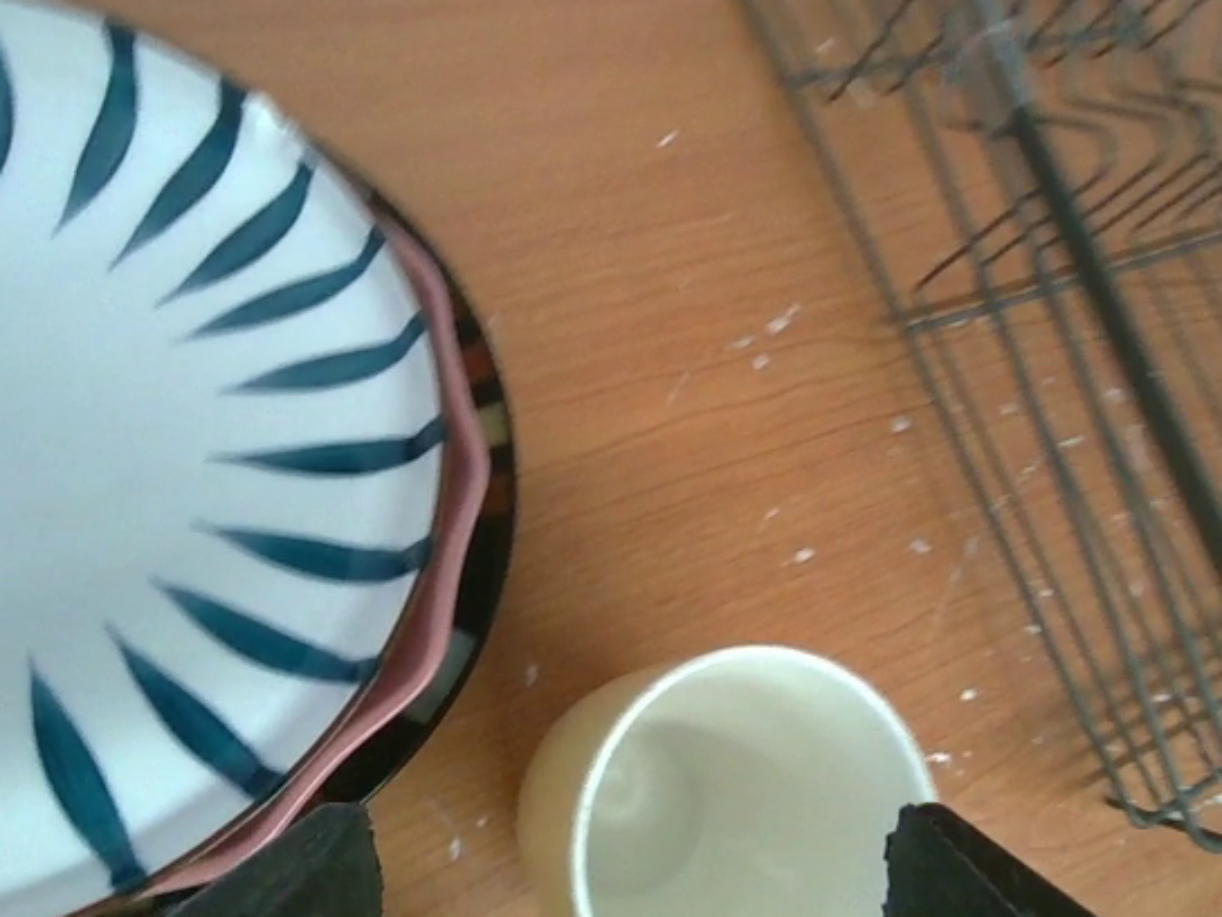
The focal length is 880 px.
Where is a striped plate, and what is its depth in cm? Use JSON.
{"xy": [176, 425], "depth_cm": 19.2}
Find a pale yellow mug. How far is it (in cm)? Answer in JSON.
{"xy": [710, 803], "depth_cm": 26.7}
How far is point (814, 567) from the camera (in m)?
0.306
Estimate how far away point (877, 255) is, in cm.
34.0
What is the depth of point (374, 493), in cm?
19.8
